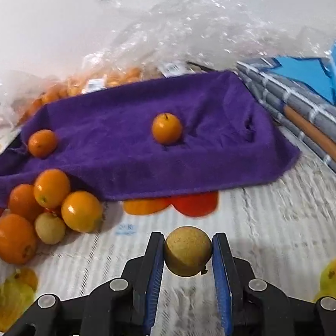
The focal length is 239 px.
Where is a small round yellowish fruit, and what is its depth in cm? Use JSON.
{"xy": [187, 252], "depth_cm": 10.6}
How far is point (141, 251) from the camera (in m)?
0.17
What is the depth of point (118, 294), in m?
0.07
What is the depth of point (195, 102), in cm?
30.9
